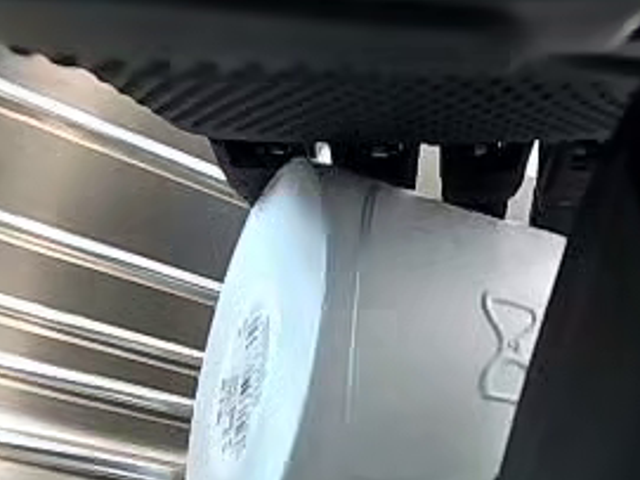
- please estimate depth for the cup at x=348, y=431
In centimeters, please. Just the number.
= 8.2
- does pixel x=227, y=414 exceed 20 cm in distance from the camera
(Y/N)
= N.
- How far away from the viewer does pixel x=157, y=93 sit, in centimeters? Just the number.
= 7.8
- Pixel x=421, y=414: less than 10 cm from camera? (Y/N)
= Y.
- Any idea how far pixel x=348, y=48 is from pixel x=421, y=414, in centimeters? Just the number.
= 4.6
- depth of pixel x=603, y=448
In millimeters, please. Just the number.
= 51
